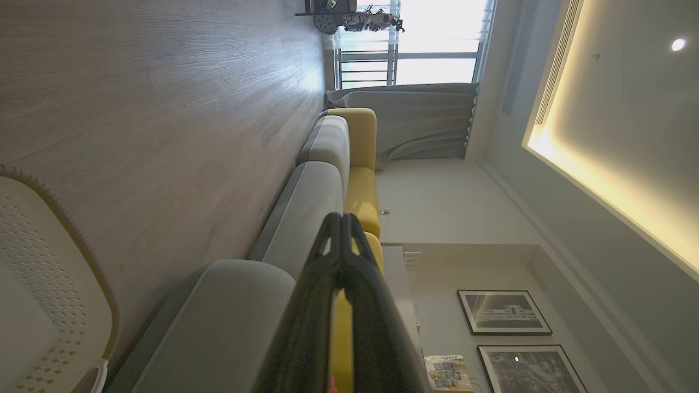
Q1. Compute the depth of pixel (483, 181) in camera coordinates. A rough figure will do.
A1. ~3.8 m

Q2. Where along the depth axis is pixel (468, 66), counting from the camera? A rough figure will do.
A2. ~3.9 m

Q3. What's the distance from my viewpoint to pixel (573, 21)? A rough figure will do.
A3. ~2.7 m

